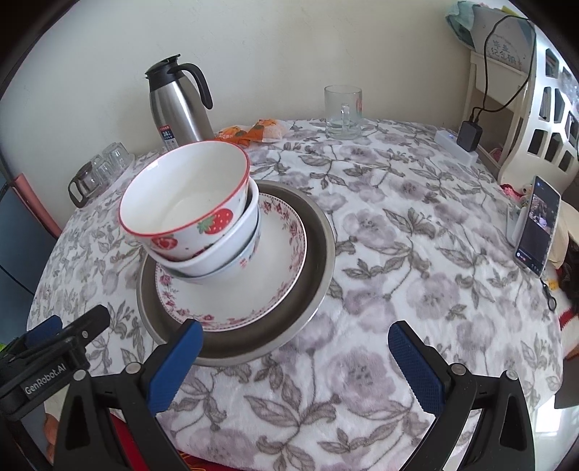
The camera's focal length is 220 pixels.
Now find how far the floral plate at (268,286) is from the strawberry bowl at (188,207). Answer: 5 inches
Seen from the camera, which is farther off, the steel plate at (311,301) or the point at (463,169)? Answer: The point at (463,169)
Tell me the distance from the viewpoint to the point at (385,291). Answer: 9 inches
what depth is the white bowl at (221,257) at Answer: 6 inches
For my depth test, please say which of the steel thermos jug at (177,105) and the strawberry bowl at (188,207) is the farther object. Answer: The steel thermos jug
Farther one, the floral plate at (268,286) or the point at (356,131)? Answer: The point at (356,131)
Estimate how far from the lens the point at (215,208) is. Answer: 5 inches
